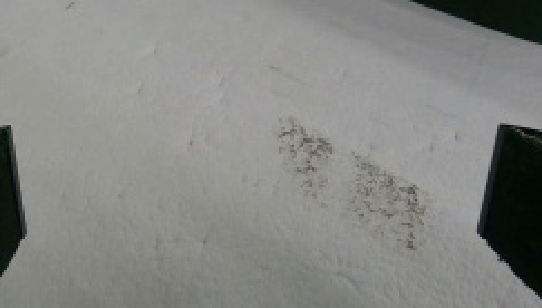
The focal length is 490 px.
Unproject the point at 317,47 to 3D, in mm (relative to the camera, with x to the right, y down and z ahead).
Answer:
(17, -39, 182)

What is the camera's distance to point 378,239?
14.4 centimetres

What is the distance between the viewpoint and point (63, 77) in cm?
16.1

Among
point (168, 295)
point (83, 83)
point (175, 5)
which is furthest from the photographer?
point (175, 5)

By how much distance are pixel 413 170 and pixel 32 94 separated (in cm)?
12.7

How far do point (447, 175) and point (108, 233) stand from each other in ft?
0.34

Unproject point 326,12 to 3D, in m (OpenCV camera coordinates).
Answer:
(0.021, -0.056, 0.193)

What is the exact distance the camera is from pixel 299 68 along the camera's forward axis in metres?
0.18

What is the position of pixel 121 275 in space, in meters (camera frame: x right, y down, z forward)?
(-0.040, 0.033, 0.129)

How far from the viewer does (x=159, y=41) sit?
17.5 cm

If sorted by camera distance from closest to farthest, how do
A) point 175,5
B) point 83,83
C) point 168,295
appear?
1. point 168,295
2. point 83,83
3. point 175,5

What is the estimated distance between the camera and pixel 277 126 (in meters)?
0.16

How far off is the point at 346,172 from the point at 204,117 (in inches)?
1.92

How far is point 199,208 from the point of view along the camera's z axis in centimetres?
14.2

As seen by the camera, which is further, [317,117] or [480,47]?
[480,47]

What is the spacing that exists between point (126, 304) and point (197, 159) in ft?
0.16

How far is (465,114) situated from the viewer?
0.568 feet

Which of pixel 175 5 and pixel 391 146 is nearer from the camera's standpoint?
pixel 391 146

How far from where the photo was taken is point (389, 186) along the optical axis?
154 mm

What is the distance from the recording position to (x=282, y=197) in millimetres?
147

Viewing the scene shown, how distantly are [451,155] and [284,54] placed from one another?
6.5 cm

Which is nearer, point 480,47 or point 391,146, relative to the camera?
point 391,146

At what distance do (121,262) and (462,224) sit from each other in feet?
0.32
